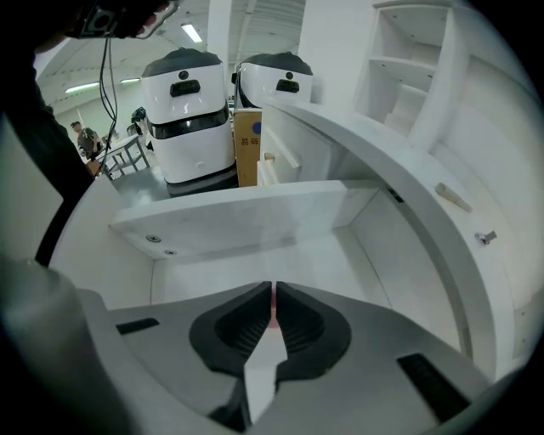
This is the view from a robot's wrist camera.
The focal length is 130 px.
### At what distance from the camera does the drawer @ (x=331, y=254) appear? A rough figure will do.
The depth is 0.16 m.

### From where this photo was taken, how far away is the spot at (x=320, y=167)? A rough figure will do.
Roughly 0.14 m.

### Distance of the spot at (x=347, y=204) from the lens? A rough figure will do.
Roughly 0.14 m.

